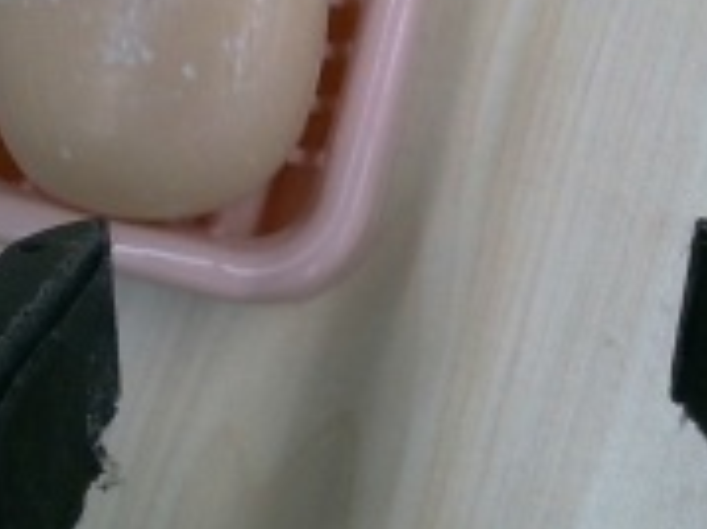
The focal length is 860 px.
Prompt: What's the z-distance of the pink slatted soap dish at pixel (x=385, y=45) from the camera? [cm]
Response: The camera is separated from the pink slatted soap dish at pixel (x=385, y=45) by 13.5 centimetres.

